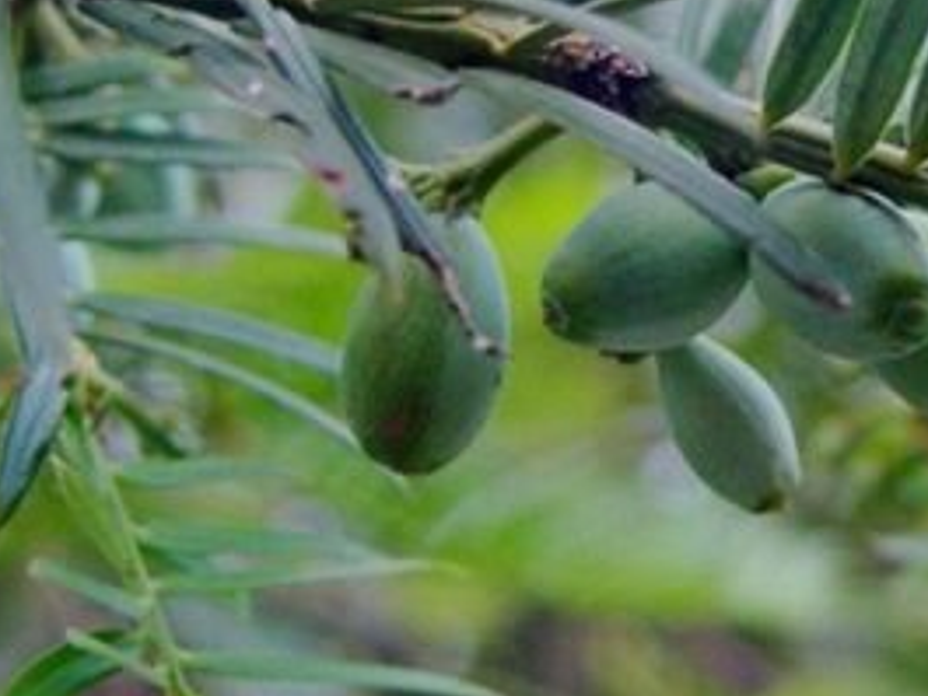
Query: Pick the nearer of the green needle leaf near (8, 215) and the green seed near (425, 358).
Result: The green needle leaf
Query: Could you estimate how far pixel (835, 29) is from the camera?
Result: About 9.8 in
Query: Tell me the distance from the viewpoint to pixel (418, 372).
Result: About 9.8 in
Query: Report the depth value at pixel (908, 54).
Result: About 9.6 in
Query: How far away from the viewer does pixel (688, 267) sit?
Result: About 9.4 in
Query: Taking depth into account, what's the distance between pixel (688, 267) and the green needle leaf near (8, 215)?
Result: About 2.0 in
Query: Please estimate how far pixel (908, 54) lies from the green seed near (425, 358).
Result: About 1.7 in
